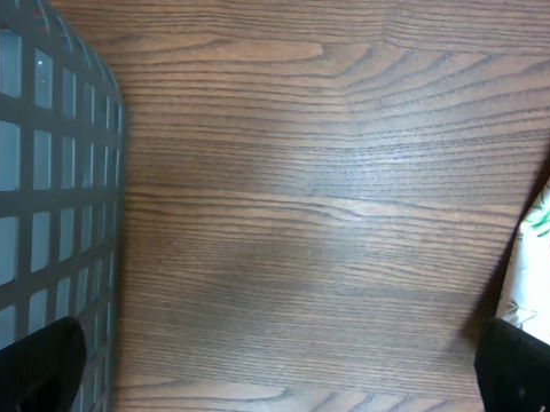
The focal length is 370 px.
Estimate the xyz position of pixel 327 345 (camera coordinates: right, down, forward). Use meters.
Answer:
(0.044, 0.117, 0.313)

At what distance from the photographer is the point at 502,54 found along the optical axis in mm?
296

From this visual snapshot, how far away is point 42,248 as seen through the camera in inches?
6.75

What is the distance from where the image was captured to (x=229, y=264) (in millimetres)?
312

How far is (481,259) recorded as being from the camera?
305mm

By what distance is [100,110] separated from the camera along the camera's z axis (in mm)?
237

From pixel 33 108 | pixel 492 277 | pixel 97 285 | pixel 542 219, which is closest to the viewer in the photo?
pixel 33 108

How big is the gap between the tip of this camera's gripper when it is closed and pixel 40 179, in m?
0.14

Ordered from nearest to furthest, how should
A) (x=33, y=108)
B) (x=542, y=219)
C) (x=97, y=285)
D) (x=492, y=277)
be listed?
(x=33, y=108) → (x=97, y=285) → (x=542, y=219) → (x=492, y=277)

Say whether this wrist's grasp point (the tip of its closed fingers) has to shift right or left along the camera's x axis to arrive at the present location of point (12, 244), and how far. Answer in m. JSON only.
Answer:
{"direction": "left", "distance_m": 0.105}

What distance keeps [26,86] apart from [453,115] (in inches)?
11.33

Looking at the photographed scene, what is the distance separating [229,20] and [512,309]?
0.32 m

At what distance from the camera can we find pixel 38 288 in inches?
6.68

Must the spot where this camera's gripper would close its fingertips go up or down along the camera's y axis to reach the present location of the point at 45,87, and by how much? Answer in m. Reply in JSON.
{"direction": "up", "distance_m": 0.088}

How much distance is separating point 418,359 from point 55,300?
0.904ft

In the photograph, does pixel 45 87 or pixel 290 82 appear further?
pixel 290 82

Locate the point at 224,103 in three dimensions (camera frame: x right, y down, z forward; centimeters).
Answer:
(-4.2, -8.4, 30.6)

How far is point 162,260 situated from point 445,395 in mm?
265

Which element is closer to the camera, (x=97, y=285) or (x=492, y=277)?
(x=97, y=285)

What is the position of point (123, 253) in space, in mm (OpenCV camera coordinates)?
(-129, 40, 314)

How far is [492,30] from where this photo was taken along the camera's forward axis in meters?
0.29

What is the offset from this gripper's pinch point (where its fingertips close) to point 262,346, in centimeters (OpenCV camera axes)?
(-0.9, 8.5, 22.0)

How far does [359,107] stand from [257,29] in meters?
0.10

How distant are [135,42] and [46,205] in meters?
0.19

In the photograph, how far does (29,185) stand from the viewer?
159mm

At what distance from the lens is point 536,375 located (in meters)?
0.07
